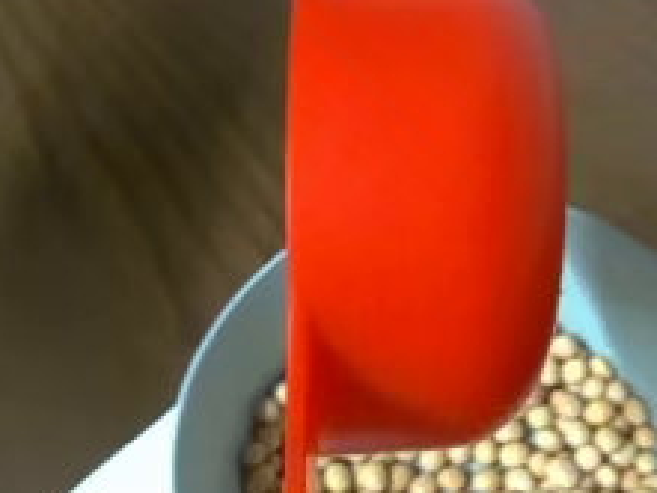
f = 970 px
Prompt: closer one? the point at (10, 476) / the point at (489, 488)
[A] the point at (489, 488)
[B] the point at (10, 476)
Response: [A] the point at (489, 488)

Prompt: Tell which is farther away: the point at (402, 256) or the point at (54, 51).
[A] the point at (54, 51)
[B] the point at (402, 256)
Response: [A] the point at (54, 51)

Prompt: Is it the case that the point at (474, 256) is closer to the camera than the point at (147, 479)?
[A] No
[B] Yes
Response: [B] Yes

